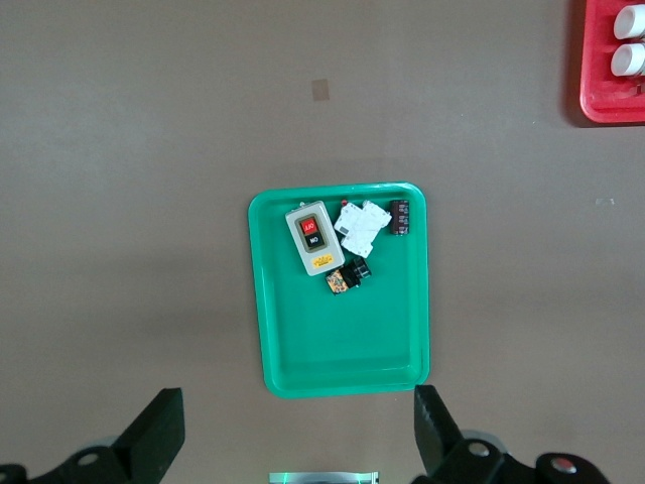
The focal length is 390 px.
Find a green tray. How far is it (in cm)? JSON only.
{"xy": [344, 352], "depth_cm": 64.5}
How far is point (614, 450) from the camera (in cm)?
68.3
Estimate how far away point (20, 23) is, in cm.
55.7
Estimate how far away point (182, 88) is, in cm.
57.4
